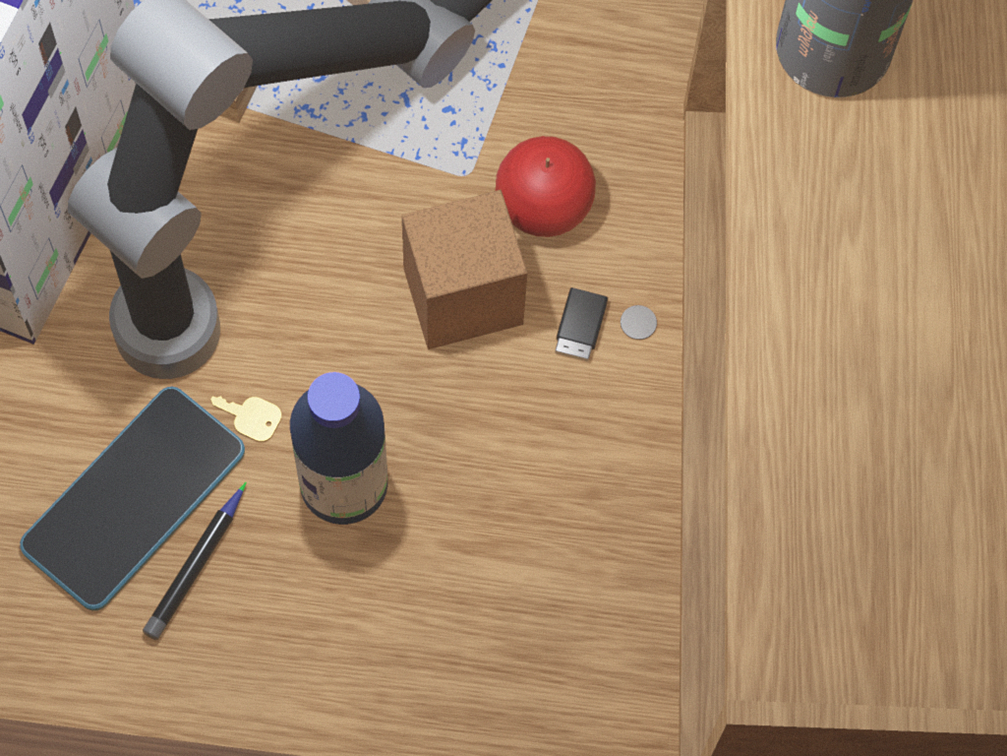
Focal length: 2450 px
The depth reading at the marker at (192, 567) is 154 cm.
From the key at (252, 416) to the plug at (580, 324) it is 22 cm.
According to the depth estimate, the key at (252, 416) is 159 cm from the camera.
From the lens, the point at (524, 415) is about 160 cm away.
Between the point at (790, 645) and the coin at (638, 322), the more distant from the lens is the coin at (638, 322).
